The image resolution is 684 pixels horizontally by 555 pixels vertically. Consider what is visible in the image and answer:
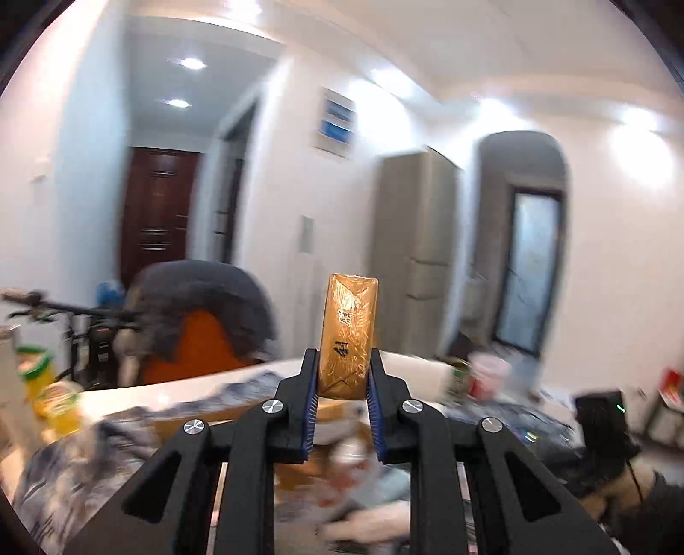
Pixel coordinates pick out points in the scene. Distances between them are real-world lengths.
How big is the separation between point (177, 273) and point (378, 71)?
6.827 feet

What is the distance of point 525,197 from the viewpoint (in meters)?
2.623

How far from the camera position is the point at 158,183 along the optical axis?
2912 mm

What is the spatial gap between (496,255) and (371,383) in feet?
11.605

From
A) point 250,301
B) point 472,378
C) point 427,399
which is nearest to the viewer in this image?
point 427,399

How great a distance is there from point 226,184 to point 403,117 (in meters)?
1.901

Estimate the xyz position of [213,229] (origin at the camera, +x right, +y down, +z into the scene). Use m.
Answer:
(-1.518, -0.707, 2.811)

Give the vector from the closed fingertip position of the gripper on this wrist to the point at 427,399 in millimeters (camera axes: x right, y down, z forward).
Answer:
(154, 164, 293)

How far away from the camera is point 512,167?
2657 millimetres

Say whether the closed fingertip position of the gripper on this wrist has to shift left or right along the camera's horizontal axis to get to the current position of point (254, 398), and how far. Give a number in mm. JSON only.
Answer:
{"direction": "left", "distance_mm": 153}

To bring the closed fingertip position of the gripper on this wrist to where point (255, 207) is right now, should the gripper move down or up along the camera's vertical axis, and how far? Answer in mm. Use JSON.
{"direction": "up", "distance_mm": 516}

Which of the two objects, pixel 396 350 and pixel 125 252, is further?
pixel 125 252

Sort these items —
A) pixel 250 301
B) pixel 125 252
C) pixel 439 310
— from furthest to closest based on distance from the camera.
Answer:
pixel 125 252 → pixel 439 310 → pixel 250 301

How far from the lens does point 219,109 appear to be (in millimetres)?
2281

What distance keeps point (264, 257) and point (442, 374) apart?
1.322 meters

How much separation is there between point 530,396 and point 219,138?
14.333 ft

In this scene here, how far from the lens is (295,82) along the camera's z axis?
4.400 ft

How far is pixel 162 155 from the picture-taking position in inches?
111.12

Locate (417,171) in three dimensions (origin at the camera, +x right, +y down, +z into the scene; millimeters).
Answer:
(530, -819, 1655)

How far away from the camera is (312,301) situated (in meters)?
1.802

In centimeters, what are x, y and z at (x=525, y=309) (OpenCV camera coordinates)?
(233.2, 27.0, 273.4)

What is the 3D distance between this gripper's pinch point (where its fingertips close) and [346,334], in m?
0.030

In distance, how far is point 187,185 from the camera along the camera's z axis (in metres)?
3.204

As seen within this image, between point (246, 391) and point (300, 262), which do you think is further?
point (300, 262)

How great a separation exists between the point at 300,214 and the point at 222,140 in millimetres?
2089

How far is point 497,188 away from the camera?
287.2 centimetres

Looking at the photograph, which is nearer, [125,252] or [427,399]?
[427,399]
